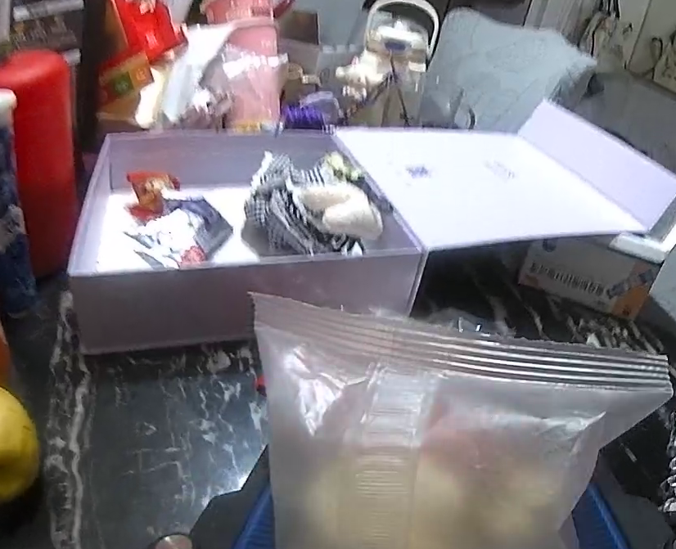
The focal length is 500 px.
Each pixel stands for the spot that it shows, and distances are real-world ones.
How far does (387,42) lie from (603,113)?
2.049m

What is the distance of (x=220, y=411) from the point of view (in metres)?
0.267

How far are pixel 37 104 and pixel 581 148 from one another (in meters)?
0.490

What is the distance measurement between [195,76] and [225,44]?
0.049 meters

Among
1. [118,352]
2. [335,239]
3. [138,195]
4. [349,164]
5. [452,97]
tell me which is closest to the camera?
[118,352]

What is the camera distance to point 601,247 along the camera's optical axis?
379 millimetres

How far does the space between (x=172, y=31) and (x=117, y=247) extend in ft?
0.900

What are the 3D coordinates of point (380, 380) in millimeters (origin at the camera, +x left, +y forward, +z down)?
(-8, 98, 21)

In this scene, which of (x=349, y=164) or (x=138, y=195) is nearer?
(x=138, y=195)

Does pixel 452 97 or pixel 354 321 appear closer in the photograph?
pixel 354 321

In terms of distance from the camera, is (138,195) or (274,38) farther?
(274,38)

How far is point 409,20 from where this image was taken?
2.018ft

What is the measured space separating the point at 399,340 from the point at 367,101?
0.508 m

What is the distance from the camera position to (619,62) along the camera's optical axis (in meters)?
1.966

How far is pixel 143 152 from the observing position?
0.438m

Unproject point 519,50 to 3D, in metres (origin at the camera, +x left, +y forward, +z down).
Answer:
(-0.313, 0.812, -0.418)

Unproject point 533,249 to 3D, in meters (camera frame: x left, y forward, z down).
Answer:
(-0.165, 0.404, -0.023)

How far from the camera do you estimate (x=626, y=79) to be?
2060mm

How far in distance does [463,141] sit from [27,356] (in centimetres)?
44.1

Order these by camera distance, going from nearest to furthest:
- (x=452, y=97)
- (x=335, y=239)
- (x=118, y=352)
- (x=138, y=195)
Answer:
1. (x=118, y=352)
2. (x=335, y=239)
3. (x=138, y=195)
4. (x=452, y=97)

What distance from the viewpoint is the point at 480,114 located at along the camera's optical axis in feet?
2.749

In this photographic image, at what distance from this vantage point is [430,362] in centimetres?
9.7

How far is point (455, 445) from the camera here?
0.091m
